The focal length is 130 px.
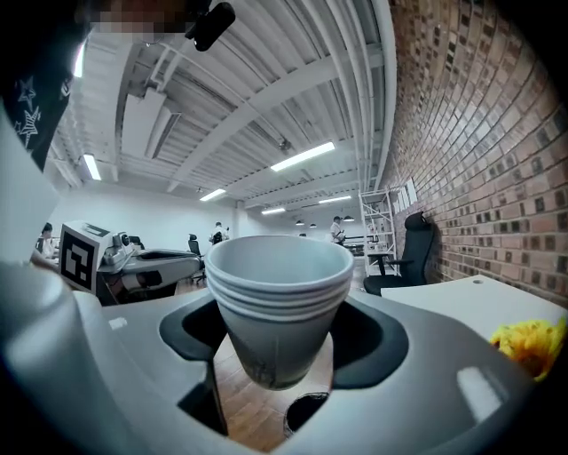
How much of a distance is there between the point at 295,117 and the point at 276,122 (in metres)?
0.303

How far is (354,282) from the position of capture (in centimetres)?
245.6

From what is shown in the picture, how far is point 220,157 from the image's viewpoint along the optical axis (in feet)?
8.595

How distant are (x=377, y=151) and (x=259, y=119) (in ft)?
8.221

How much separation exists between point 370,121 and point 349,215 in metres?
3.834

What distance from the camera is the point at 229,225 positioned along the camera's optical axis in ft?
16.781

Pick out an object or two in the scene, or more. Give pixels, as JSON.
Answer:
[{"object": "paper cups", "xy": [279, 302]}, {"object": "sunflowers", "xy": [530, 342]}, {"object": "trash bin", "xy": [306, 413]}]

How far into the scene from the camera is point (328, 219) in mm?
4884

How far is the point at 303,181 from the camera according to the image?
423.1 centimetres

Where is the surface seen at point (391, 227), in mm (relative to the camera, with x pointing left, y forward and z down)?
(-2104, 2161, 91)

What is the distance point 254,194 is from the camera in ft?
16.570

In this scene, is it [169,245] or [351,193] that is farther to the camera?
[351,193]

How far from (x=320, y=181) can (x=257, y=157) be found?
212.3 cm

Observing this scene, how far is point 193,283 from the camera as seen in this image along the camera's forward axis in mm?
2700

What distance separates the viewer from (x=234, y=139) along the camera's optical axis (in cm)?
214.9

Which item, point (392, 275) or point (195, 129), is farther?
point (195, 129)

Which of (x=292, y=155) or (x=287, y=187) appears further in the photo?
(x=287, y=187)

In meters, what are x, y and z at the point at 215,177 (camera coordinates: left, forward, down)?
(1.878, 3.444, -1.263)
